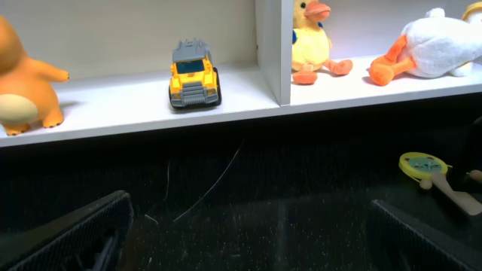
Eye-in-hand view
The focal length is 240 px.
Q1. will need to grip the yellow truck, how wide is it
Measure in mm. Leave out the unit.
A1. 55

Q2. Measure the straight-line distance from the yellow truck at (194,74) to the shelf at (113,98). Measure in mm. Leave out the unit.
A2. 157

